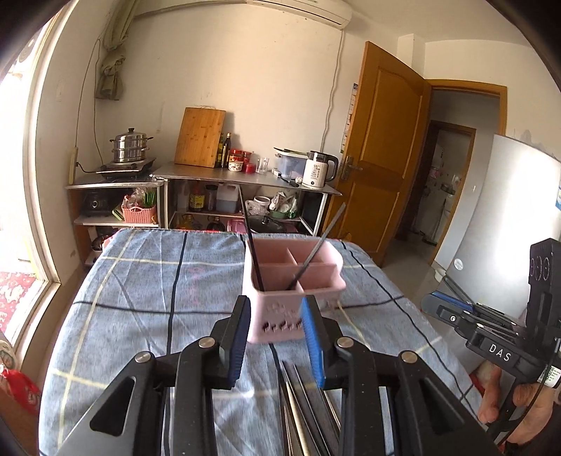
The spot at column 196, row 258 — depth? 0.49 m
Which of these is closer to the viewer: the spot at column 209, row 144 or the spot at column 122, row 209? The spot at column 122, row 209
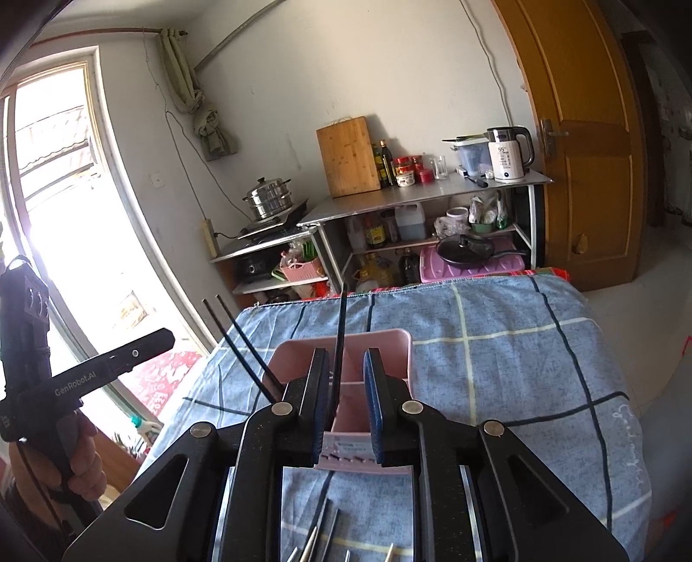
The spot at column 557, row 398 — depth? 0.23 m
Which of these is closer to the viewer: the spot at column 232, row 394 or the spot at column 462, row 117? The spot at column 232, row 394
